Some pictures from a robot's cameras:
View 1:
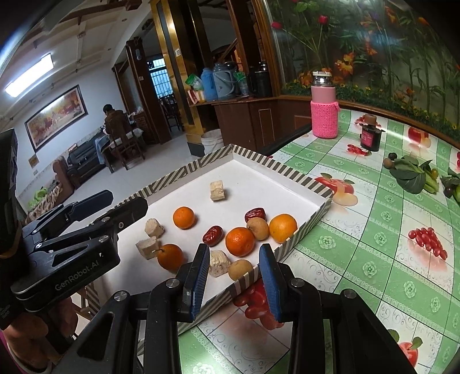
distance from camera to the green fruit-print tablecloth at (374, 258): 15.7 cm
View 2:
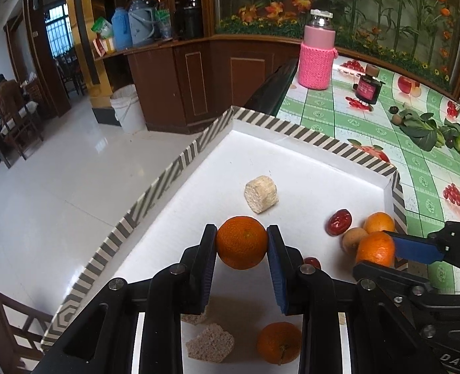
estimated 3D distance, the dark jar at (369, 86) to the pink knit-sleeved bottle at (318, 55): 13.9 cm
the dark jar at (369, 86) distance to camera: 34.2 cm
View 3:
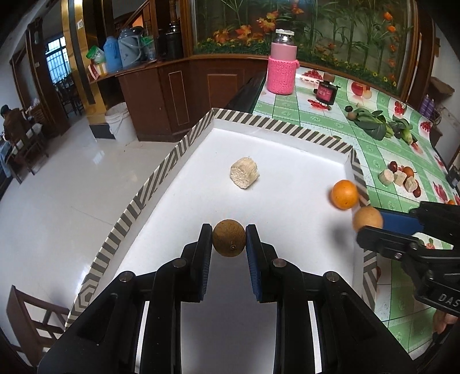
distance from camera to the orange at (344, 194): 16.8 cm
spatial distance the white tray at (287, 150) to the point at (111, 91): 194.5 cm
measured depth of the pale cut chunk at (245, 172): 18.4 cm
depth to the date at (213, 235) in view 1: 21.4 cm
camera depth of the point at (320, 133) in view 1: 41.7 cm
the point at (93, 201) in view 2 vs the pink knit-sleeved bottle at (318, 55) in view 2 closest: The pink knit-sleeved bottle at (318, 55) in view 2
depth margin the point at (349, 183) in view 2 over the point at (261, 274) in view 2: 6.2 cm
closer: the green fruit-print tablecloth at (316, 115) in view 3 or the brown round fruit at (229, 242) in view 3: The brown round fruit
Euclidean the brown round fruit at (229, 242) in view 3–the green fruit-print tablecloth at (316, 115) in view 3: 37.5 cm
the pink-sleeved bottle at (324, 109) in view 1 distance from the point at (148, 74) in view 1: 369.3 cm
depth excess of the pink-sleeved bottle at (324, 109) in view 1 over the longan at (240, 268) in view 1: 19.3 cm
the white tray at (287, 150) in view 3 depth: 25.1 cm
